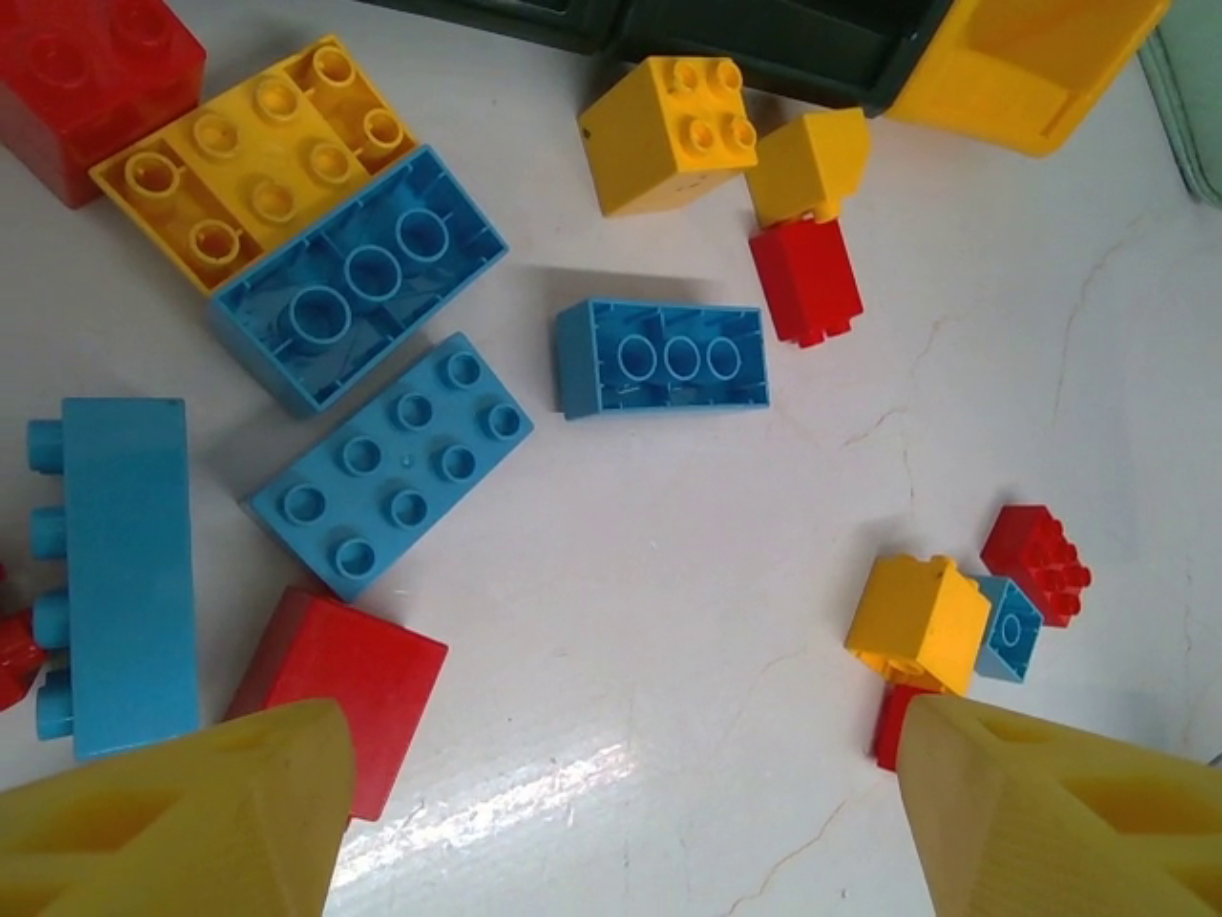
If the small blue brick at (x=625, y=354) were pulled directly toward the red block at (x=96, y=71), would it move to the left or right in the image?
Left.
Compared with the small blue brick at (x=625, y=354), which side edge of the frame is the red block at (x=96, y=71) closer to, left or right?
Left.
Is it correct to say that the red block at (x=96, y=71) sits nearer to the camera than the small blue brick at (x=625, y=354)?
Yes.
